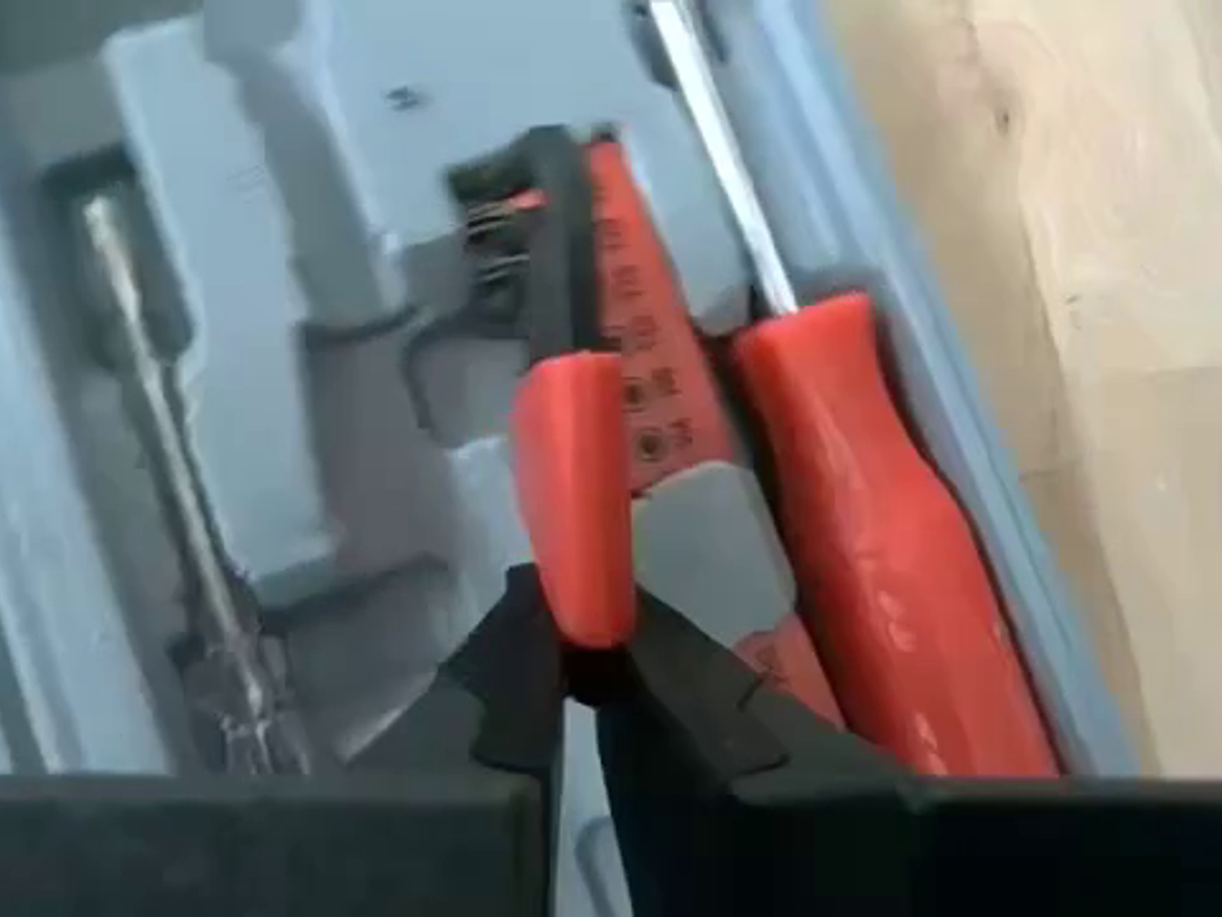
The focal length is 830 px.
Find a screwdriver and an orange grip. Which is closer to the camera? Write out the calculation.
Screwdriver: pixel (905, 620), depth ≈ 10.9 cm
Orange grip: pixel (566, 403), depth ≈ 8.6 cm
Comparison: 8.6 < 10.9
Closer: orange grip
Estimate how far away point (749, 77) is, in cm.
12.2
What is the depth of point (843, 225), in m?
0.121
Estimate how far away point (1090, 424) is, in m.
0.127
